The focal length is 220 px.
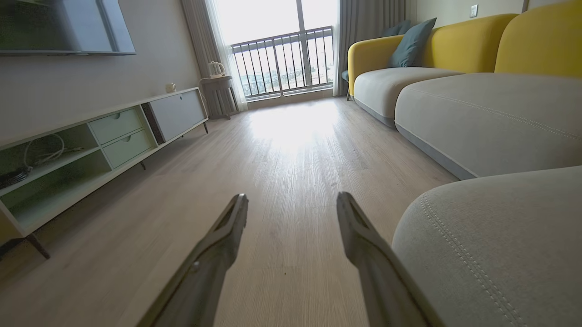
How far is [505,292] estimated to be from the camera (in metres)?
0.20

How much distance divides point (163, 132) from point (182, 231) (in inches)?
42.82

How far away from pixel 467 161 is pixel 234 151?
1472 millimetres

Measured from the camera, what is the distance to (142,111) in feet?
5.17

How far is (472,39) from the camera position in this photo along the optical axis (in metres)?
1.37

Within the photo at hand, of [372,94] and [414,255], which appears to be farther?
[372,94]

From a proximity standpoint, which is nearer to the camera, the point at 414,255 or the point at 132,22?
the point at 414,255

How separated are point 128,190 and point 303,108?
210.3 centimetres

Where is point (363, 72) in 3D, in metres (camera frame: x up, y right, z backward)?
(0.992, 0.808, -2.475)

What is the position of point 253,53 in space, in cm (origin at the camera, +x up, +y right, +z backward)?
(166.7, -55.8, -343.0)

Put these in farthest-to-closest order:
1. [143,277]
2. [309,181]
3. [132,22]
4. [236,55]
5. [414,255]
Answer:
[236,55]
[132,22]
[309,181]
[143,277]
[414,255]

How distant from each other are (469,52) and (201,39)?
10.110 ft

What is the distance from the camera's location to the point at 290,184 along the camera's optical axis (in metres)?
1.17

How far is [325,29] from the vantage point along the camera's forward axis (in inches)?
130.13

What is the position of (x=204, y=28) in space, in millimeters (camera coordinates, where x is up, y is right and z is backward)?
(1845, -1168, -3053)

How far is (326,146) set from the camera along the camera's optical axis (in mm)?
1560

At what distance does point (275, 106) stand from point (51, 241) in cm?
281.3

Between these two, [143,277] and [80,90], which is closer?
[143,277]

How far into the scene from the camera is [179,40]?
2.83 meters

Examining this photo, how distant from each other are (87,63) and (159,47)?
3.315 feet

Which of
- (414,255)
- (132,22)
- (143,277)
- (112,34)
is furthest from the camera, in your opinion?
(132,22)

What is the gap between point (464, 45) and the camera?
4.747ft

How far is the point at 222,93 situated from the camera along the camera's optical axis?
3.20 meters
